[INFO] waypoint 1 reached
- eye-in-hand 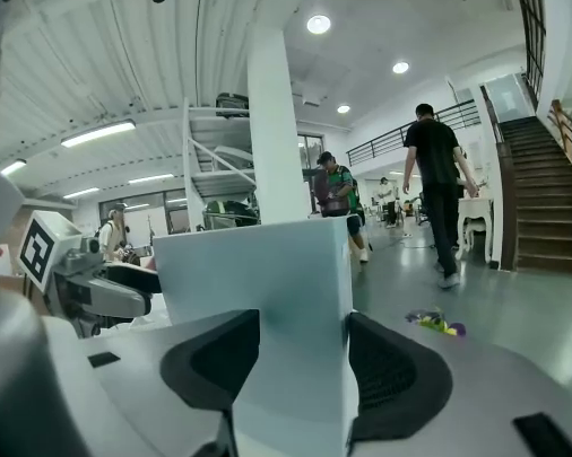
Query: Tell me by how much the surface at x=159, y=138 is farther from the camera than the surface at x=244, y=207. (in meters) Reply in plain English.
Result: By about 1.50 m.
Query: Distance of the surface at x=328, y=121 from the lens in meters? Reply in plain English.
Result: That's 6.84 m.
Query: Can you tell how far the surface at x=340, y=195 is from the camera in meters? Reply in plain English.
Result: About 1.65 m from the camera.
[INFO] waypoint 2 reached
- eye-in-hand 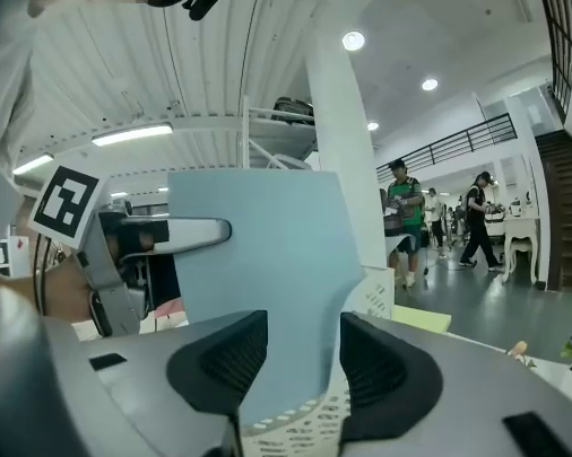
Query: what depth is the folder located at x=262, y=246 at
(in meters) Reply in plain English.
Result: Around 0.19 m.
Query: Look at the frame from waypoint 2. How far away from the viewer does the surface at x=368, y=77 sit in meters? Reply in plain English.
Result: The surface at x=368, y=77 sits about 3.74 m away.
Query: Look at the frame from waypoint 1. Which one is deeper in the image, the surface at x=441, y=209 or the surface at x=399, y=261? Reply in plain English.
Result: Looks like the surface at x=399, y=261.
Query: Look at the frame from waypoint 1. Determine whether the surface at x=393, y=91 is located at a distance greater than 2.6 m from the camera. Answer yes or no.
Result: yes
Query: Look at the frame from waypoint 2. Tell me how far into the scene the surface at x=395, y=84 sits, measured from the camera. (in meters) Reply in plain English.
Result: The surface at x=395, y=84 sits about 3.81 m away.
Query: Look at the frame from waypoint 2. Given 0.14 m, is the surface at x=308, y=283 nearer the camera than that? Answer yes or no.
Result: no
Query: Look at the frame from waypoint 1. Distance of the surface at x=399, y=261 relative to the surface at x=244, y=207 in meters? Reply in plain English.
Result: Roughly 2.11 m.
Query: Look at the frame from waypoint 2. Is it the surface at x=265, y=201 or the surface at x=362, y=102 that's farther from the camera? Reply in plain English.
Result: The surface at x=362, y=102, I'd say.
